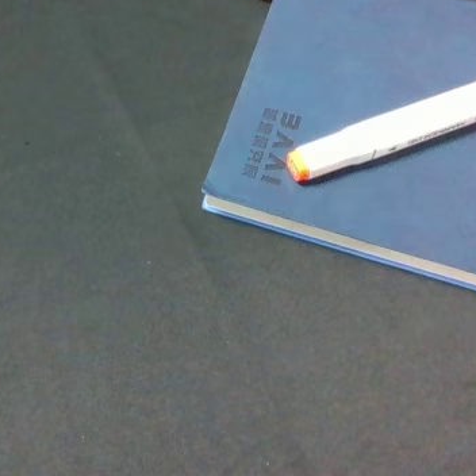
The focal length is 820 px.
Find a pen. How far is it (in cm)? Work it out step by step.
Position in the image: (377, 137)
Edge pixels: (427, 99), (440, 135)
Span in the image = √((440 - 427)² + (135 - 99)²) = 38 px
Actual span ≈ 1.8 cm
Depth = focal length · actual span / span in the image = 820 · 1.8 / 38 = 38.8 cm
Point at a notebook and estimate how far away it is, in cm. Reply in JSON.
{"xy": [471, 211], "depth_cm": 37.3}
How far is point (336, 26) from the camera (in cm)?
42.5
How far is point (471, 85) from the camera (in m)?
0.396
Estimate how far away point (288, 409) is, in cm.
34.0
